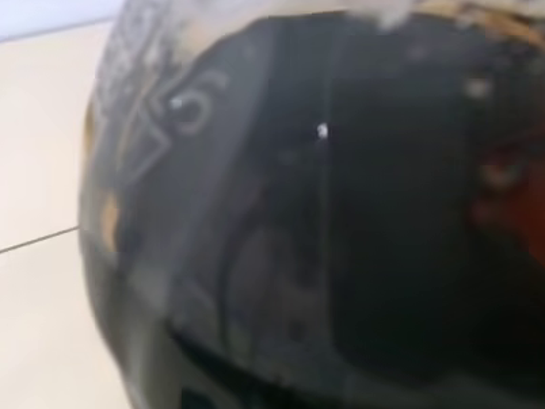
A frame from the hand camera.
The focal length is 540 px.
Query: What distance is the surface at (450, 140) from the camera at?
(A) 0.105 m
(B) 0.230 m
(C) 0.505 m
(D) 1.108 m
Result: A
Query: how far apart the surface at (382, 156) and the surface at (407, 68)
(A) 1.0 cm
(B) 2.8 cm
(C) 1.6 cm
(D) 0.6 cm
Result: B
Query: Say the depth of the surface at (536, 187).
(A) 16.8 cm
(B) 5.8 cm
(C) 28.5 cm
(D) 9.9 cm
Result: D
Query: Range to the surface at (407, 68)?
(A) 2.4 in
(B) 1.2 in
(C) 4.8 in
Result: C
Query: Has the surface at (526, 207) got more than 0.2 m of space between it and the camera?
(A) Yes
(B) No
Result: B
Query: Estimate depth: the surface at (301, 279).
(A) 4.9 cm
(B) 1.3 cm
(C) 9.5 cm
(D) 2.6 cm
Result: C
